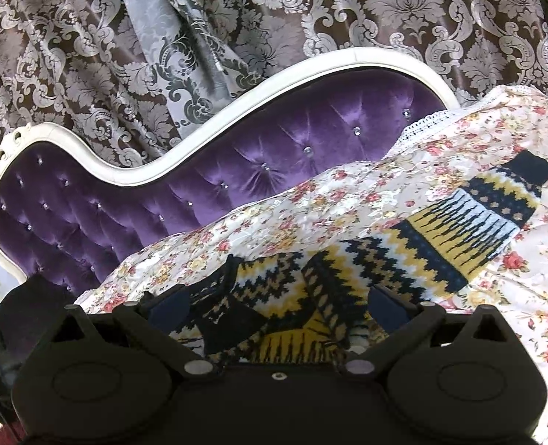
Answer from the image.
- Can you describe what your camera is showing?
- A knitted garment patterned in black, yellow and white lies on a floral bedspread, with a purple headboard and ornate curtains behind it and black gripper parts in the foreground.
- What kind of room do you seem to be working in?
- A bedroom
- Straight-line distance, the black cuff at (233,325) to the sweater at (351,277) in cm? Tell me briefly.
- Best guess: 13cm.
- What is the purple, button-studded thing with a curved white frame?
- A tufted headboard
